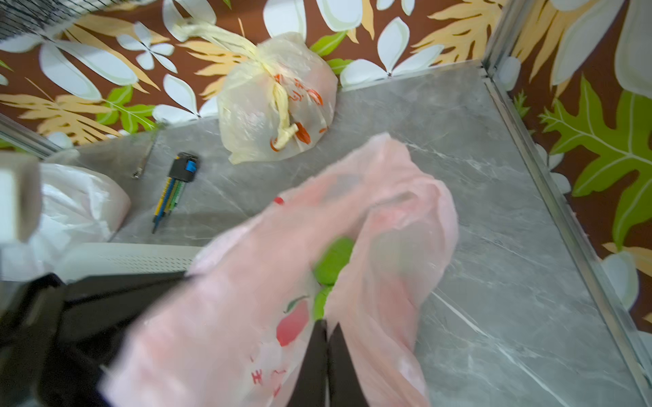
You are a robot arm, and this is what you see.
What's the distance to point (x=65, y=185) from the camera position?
around 16.1 inches
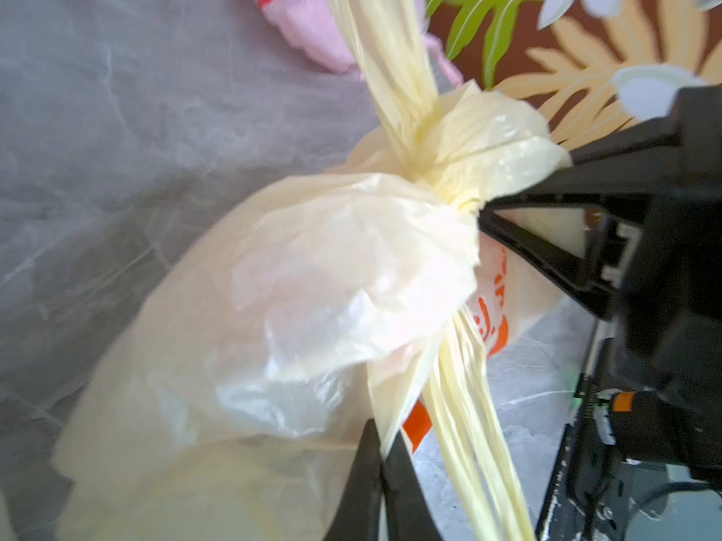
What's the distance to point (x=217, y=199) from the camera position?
around 10.1 inches
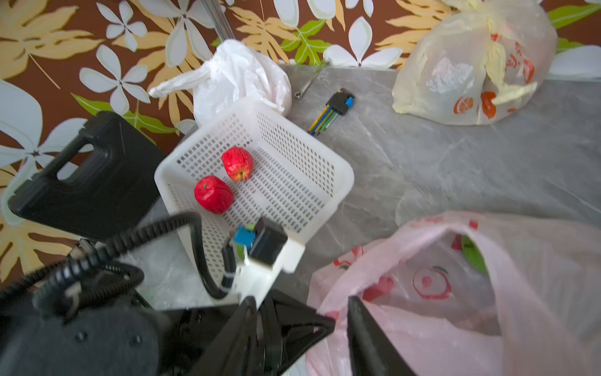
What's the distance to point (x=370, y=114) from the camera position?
around 19.6 inches
